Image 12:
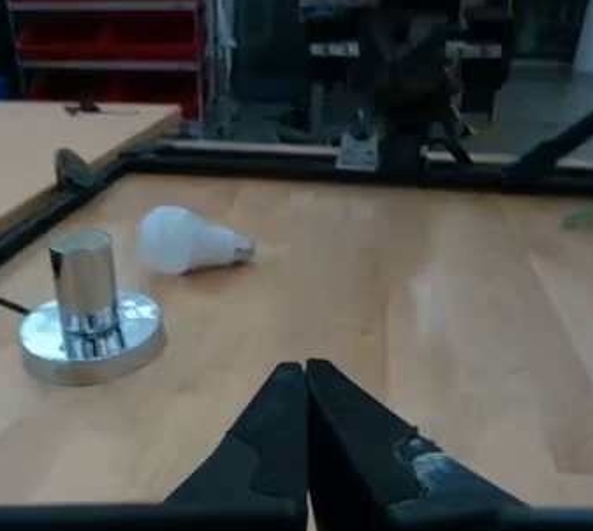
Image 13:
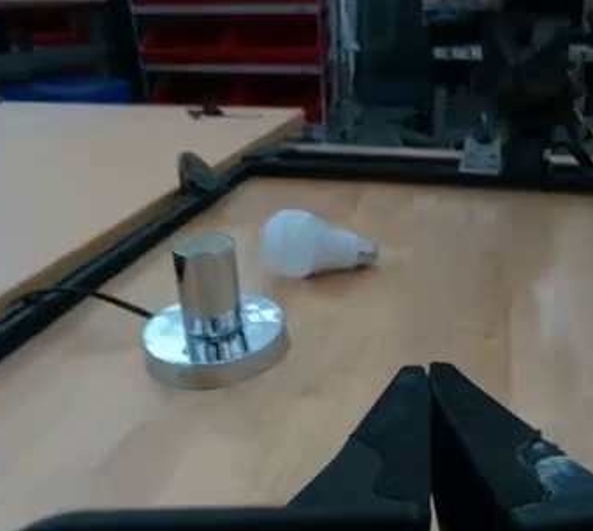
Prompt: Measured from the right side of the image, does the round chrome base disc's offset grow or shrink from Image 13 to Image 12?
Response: grow

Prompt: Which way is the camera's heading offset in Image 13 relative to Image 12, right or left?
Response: left

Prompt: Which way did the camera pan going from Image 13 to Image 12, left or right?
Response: right

